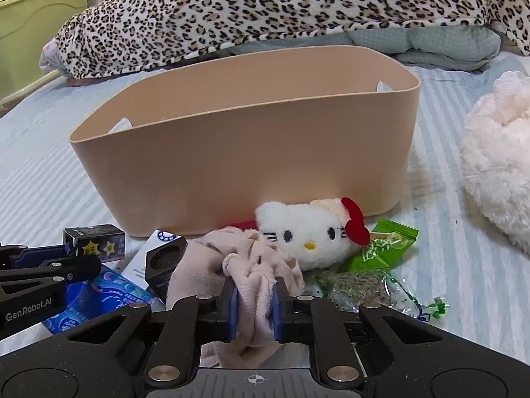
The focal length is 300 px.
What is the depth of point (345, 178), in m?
0.218
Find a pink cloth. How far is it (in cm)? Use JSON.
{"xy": [242, 255], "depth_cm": 14.3}
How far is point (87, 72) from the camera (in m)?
0.808
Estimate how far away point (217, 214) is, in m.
0.245
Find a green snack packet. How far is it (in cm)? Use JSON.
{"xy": [391, 237], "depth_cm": 21.6}
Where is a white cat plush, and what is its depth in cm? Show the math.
Position in the image: (321, 233)
Edges: (311, 202), (314, 268)
Apparent span = sqrt((314 - 311)^2 + (268 - 202)^2) = 66 px
True span ≈ 4.9 cm
Distance = focal length * true span / apparent span = 300 * 4.9 / 66 = 22.3 cm
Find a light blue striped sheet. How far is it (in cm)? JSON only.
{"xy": [21, 185], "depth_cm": 41.3}
